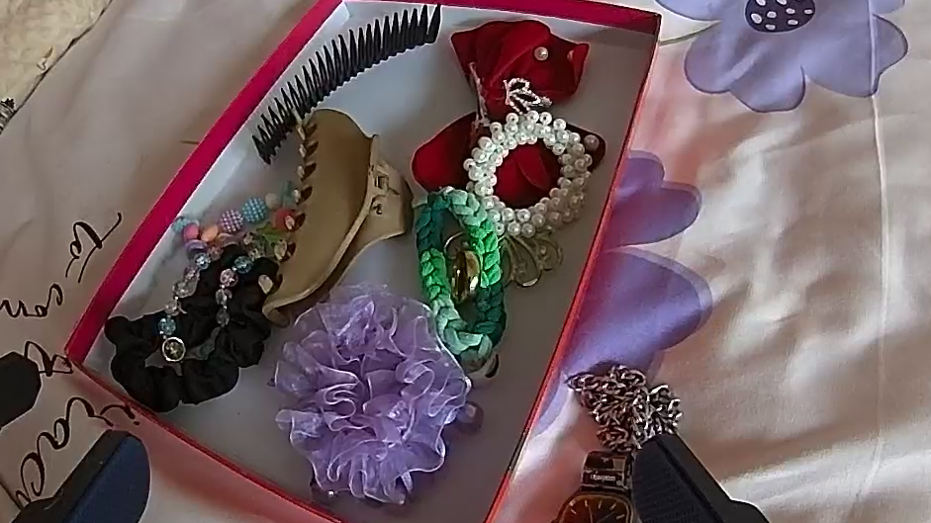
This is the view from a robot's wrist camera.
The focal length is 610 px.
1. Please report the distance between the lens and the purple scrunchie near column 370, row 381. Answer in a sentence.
From where the picture was taken, the purple scrunchie near column 370, row 381 is about 220 millimetres away.
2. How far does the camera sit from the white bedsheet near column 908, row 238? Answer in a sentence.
The white bedsheet near column 908, row 238 sits 195 millimetres from the camera.
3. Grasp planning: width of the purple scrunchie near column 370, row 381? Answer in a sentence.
The real-world width of the purple scrunchie near column 370, row 381 is close to 66 millimetres.
